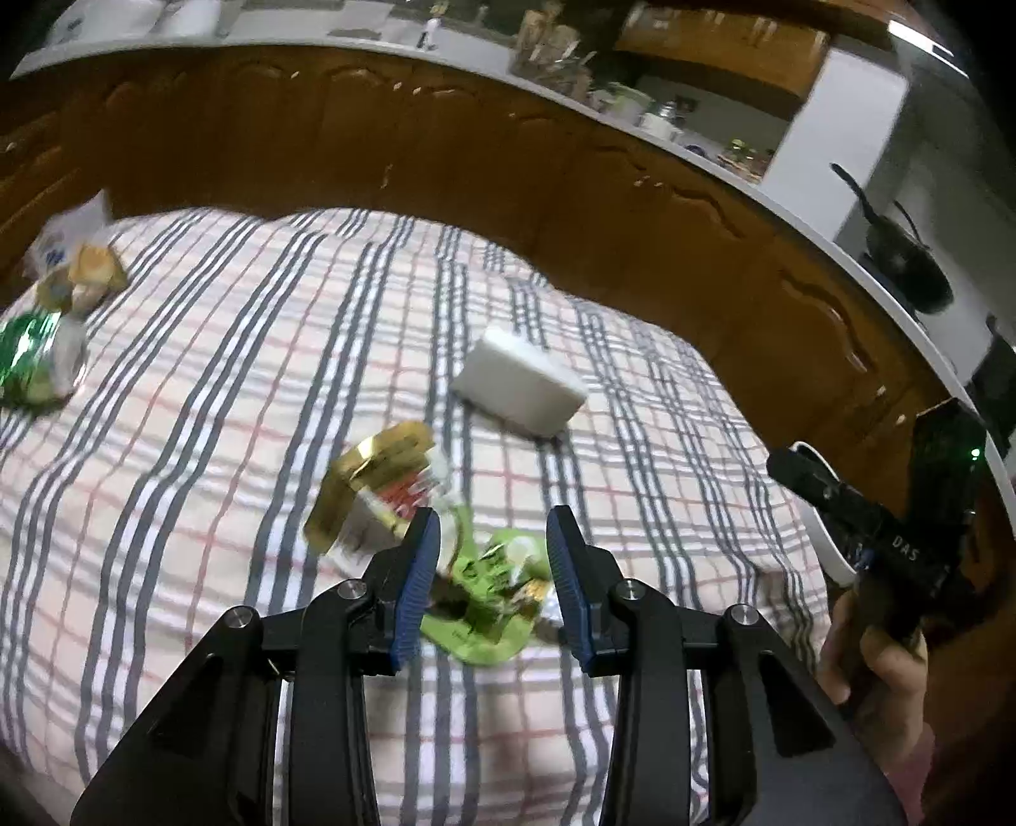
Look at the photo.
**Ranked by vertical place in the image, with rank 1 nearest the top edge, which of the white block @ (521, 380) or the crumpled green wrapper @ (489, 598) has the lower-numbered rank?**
the white block

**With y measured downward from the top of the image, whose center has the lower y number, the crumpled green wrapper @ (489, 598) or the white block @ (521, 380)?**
the white block

